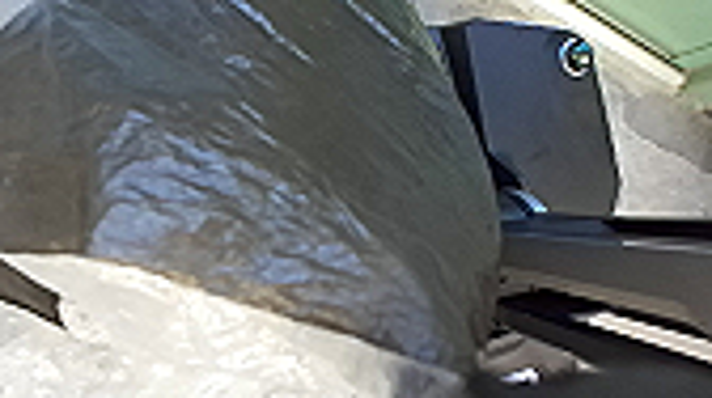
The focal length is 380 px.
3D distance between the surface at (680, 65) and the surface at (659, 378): 55.7 in
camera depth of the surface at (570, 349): 8.8 in
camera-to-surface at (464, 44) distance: 20.9 in
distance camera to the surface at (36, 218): 4.5 in
